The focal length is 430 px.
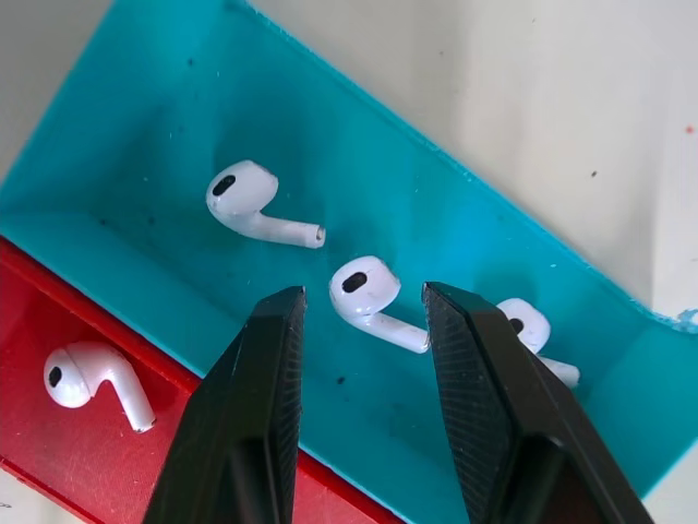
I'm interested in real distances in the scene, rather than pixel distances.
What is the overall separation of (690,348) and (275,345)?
5.14 inches

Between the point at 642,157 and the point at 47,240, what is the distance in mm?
177

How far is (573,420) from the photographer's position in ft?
0.19

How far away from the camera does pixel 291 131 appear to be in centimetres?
13.4

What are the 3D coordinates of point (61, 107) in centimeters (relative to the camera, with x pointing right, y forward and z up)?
(-6.5, 9.8, 3.5)

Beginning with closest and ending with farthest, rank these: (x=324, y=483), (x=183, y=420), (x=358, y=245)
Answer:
1. (x=183, y=420)
2. (x=324, y=483)
3. (x=358, y=245)

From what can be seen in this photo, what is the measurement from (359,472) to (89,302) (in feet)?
0.25

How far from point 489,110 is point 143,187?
0.11m

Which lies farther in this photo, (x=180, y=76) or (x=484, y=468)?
(x=180, y=76)

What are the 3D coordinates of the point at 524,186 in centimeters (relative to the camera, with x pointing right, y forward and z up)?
(5.9, 13.9, 2.4)

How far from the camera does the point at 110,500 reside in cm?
13.7

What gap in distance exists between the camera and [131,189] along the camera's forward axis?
13.5cm

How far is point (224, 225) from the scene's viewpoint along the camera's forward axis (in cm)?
12.7

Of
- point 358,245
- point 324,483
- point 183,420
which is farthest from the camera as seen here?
point 358,245

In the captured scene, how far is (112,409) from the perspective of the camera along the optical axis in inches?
5.16

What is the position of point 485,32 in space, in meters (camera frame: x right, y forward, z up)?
(0.045, 0.134, 0.072)

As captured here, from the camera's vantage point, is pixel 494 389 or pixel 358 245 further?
pixel 358 245

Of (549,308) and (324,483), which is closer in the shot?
(324,483)

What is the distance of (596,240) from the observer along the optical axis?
0.14 meters

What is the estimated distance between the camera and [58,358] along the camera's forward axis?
12.0cm

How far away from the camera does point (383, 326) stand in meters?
0.13

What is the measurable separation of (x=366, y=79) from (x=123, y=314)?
0.10 meters

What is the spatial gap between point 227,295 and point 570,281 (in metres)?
0.11
